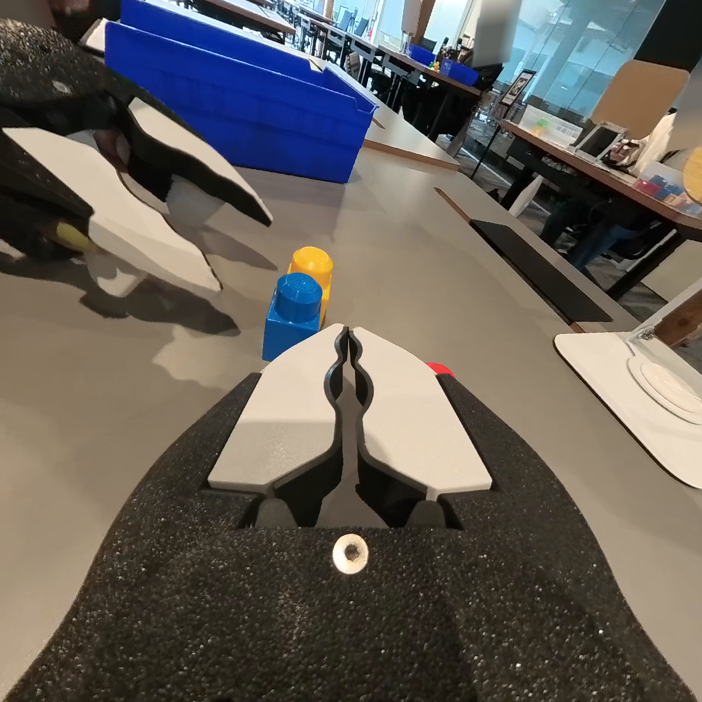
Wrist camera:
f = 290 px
Query: Is the spot at (126, 206) more remote from the camera than the spot at (405, 376)? (Y/N)
Result: Y
Query: What's the distance from my viewpoint to the spot at (422, 31)?
Result: approximately 375.6 centimetres
Query: What's the z-distance of the spot at (695, 171) from the camera?
Result: approximately 28.5 centimetres
Query: Does the spot at (228, 264) or the spot at (436, 289) sit farther from the camera?
Result: the spot at (436, 289)
Query: Judge whether the spot at (295, 101) lies more than 20 centimetres away from the camera. (Y/N)
Result: Y
